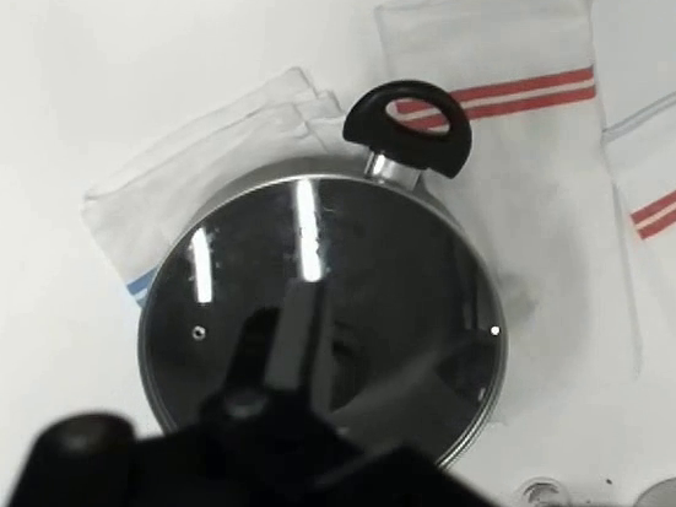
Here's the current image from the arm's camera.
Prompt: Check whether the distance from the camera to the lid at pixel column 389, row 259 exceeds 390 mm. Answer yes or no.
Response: yes

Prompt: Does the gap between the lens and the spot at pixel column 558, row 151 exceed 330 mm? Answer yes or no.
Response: yes

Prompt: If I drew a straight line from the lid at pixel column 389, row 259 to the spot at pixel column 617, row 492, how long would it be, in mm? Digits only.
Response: 324

